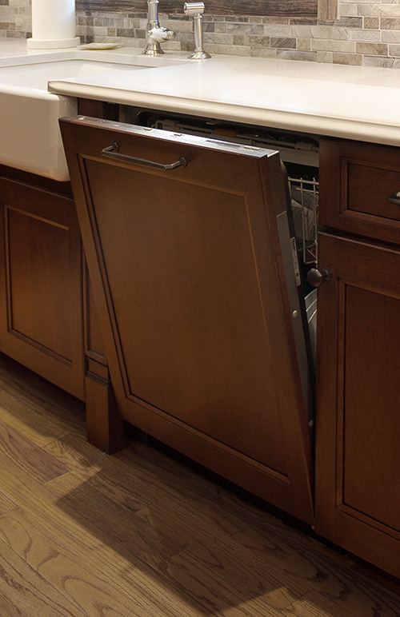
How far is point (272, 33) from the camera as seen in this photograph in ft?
5.65

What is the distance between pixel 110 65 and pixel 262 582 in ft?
4.69

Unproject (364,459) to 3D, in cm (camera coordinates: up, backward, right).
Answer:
(-25, -112, 28)

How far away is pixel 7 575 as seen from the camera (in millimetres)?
1289

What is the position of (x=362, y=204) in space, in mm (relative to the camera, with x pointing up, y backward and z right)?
(153, -979, 238)

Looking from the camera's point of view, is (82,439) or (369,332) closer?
(369,332)

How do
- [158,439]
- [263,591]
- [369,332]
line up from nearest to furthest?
1. [369,332]
2. [263,591]
3. [158,439]

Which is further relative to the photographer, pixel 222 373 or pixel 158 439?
pixel 158 439

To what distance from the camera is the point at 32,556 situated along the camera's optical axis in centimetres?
134

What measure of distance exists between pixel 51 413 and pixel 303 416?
0.92m

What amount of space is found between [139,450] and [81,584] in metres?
0.45

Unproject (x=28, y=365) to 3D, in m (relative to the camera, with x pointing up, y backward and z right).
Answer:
(-0.16, -1.87, -0.48)

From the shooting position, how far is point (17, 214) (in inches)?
66.2

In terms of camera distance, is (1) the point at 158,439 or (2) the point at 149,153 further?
(1) the point at 158,439

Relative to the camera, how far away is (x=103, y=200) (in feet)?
4.19

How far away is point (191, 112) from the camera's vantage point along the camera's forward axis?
3.72ft

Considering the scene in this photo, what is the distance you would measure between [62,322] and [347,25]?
3.23 ft

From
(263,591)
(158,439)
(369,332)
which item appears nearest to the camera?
(369,332)

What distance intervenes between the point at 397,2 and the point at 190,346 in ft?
2.91

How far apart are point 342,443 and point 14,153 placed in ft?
3.02

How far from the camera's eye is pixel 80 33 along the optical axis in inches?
89.7

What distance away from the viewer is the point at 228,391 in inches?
49.8

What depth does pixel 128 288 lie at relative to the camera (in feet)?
4.41
